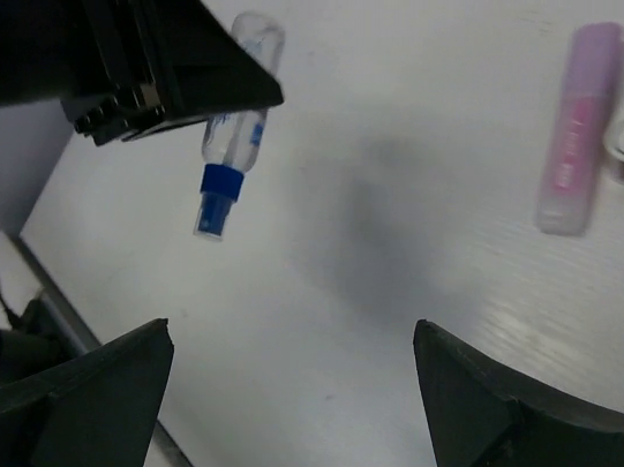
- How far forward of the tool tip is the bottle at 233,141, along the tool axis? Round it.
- Looks like 13 cm.
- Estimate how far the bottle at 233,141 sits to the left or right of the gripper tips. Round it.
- Estimate: 4 cm left.
